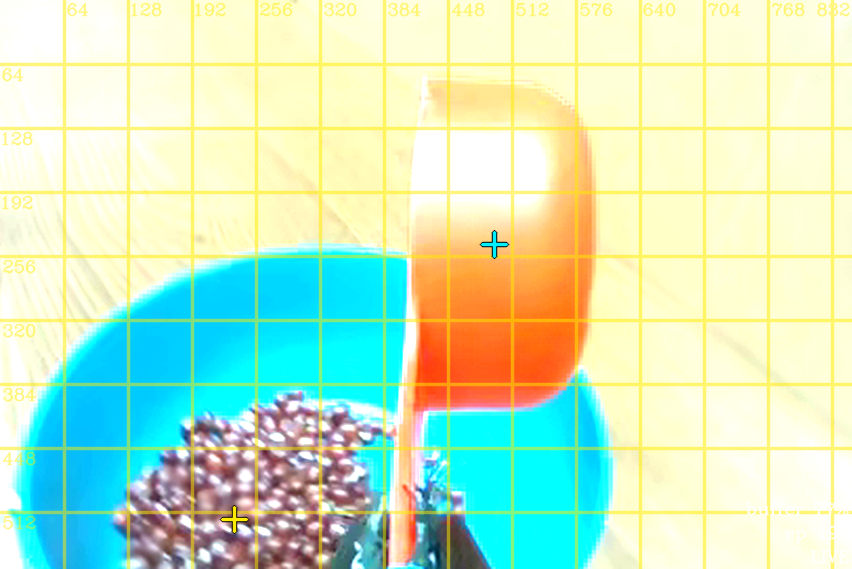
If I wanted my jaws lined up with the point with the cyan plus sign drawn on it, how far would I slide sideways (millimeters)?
right: 10 millimeters
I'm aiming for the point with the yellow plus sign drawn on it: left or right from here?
left
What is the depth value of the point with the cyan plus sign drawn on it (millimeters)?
roughly 99 millimeters
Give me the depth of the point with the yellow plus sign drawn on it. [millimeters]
roughly 228 millimeters
